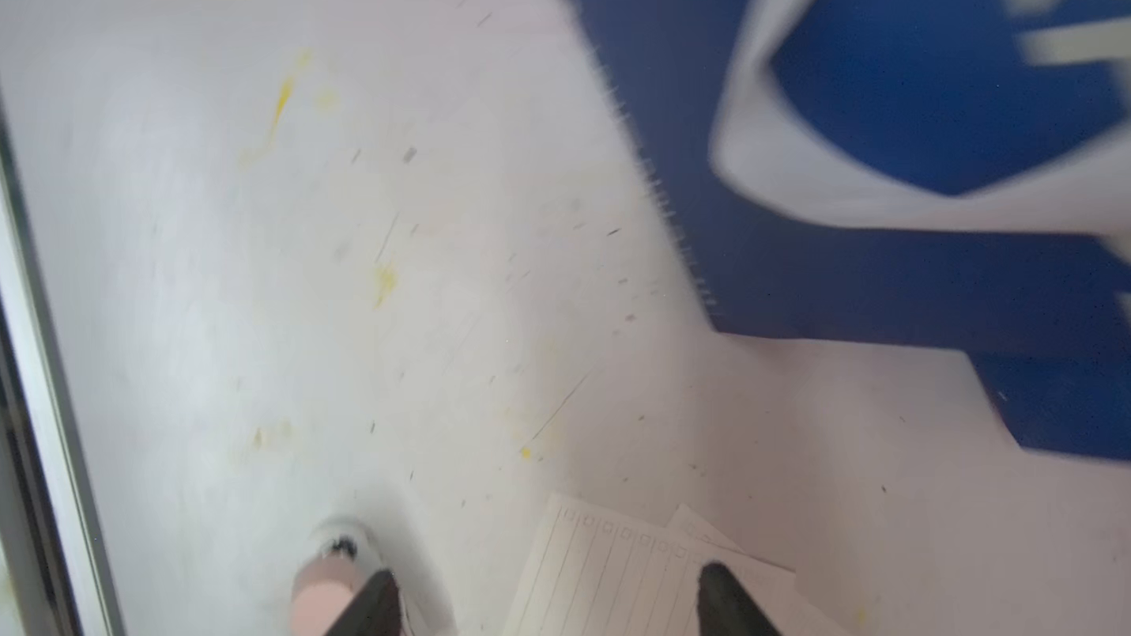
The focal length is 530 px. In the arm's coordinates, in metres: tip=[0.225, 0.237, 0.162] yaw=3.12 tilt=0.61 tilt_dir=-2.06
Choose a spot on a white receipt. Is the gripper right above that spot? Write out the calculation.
White receipt: at (605, 604)
Spot straight below the gripper: (462, 441)
Error right in the picture ≈ 0.068 m
Error up in the picture ≈ -0.075 m
Picture right, in the arm's axes = (cos(yaw), sin(yaw)) = (cos(3.12), sin(3.12)) = (-1.000, 0.022)
Picture up, in the arm's axes = (-sin(yaw), cos(yaw)) = (-0.022, -1.000)
Move = error right × picture right + error up × picture up = 0.068 × (-1.000, 0.022) + (-0.075) × (-0.022, -1.000) = (-0.066, 0.076) m
New position = tip + move = (0.225, 0.237) + (-0.066, 0.076) = (0.159, 0.313) m
Length of the move = √((-0.066)² + 0.076²) = 0.101 m
Lined up (within 0.02 m)? 0.101 ≥ 0.02, so no
